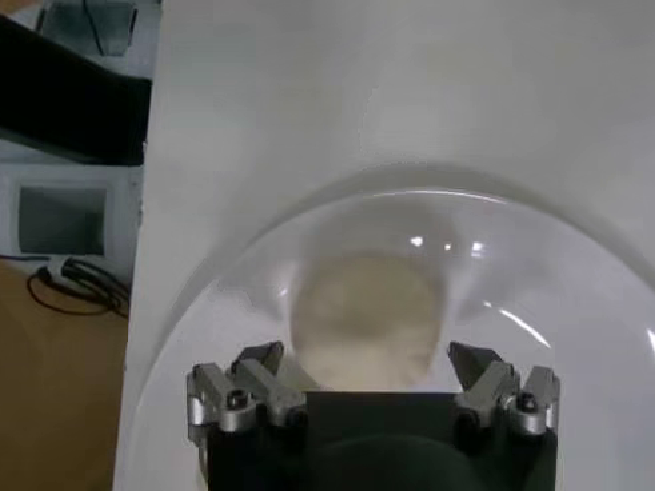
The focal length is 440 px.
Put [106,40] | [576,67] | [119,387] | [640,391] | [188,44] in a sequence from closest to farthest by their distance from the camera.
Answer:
[640,391], [576,67], [188,44], [106,40], [119,387]

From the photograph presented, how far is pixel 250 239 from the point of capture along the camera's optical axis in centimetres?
27.9

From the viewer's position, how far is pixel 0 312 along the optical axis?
108.4cm

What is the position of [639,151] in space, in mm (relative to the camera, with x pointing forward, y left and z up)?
(262, -192, 58)

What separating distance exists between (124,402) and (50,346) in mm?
960

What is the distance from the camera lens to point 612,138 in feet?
0.868

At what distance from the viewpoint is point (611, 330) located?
23.4 cm

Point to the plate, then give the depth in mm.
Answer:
[555,294], 241 mm

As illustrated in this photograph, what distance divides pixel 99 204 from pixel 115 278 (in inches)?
5.61

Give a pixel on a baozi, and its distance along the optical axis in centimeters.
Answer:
[366,319], 22.7 centimeters

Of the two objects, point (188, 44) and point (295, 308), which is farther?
point (188, 44)

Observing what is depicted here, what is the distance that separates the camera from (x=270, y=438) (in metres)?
0.143

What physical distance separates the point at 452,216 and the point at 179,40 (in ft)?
0.710

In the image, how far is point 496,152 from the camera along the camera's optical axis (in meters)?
0.270

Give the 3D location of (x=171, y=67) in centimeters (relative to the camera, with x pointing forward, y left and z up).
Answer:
(30.0, 10.4, 11.9)

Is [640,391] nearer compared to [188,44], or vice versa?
[640,391]

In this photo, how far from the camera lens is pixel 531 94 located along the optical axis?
0.273 metres

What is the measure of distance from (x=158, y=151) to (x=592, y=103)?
0.278 m

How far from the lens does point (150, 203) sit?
0.289 metres
